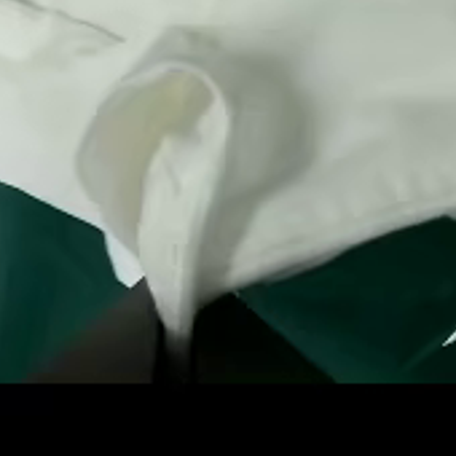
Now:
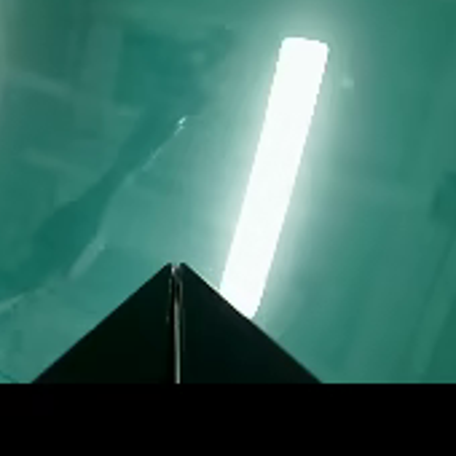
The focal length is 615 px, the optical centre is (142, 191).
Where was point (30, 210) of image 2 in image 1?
out of view
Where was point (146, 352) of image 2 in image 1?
on the gripper
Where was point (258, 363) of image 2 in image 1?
on the gripper
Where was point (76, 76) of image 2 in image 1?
out of view
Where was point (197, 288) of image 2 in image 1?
on the gripper
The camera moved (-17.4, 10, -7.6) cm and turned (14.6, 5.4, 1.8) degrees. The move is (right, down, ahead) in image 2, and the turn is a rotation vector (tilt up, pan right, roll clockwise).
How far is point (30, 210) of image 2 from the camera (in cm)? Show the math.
In image 1: out of view, so can't triangulate
Depth ≈ 52.6 cm
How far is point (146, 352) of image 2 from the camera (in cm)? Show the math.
In image 1: it moves with the camera, so can't triangulate
Depth ≈ 11.4 cm
